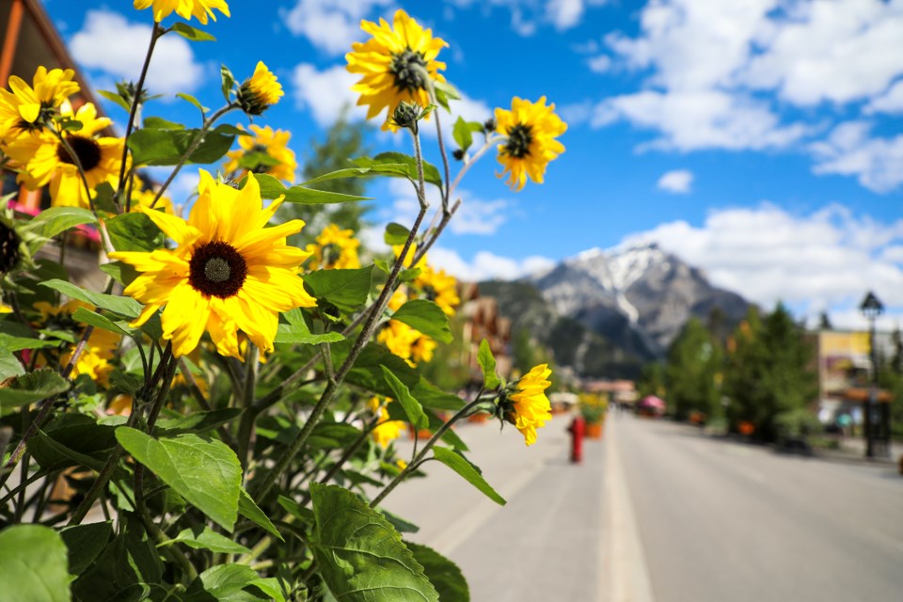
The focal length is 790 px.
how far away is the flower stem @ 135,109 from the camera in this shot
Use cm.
63.4 centimetres
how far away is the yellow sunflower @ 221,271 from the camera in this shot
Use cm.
50.7 centimetres
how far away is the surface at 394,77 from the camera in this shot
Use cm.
72.7 centimetres
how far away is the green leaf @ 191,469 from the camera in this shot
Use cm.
46.2 centimetres
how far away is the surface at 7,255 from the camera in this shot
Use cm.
48.5 centimetres
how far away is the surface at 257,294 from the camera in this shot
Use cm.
50.7 centimetres
